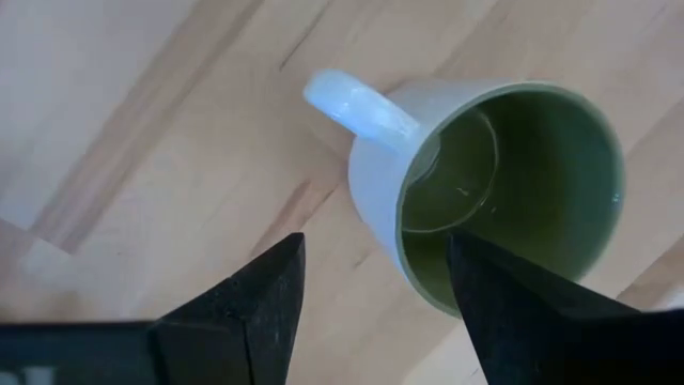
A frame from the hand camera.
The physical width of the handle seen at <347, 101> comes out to 1.6 cm.
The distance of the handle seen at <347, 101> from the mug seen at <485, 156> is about 12.5 cm.
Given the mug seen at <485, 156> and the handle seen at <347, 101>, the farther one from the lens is the mug.
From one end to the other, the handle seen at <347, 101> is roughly 4.6 cm.
